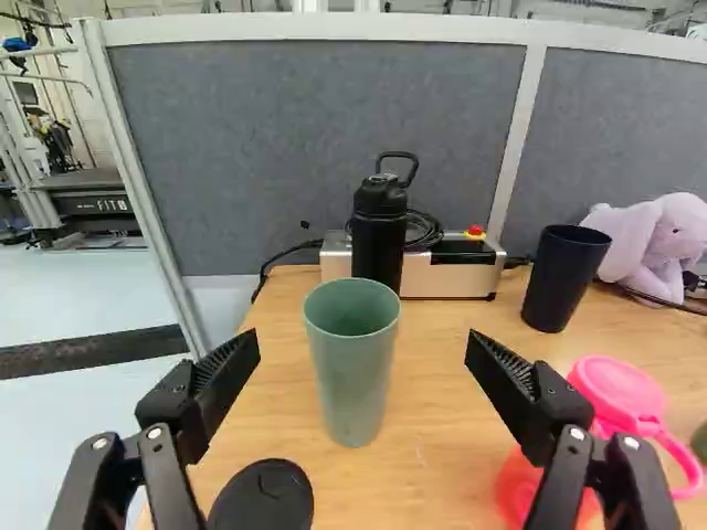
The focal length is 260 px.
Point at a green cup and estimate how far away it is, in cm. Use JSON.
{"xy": [354, 380], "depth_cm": 22.6}
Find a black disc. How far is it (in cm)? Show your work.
Pixel: (263, 502)
Edge pixels: (220, 494), (313, 494)
Size in pixels = 313 − 220 = 93 px
True size ≈ 8.8 cm
Distance from the camera = focal length × true size ÷ size in pixels = 260 × 8.8 ÷ 93 = 24.6 cm
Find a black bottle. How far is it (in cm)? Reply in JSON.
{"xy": [379, 239], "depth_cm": 33.1}
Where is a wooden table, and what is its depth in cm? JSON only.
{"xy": [431, 409], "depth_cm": 32.5}
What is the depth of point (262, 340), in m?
0.430
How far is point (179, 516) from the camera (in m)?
0.077
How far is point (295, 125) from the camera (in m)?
0.559
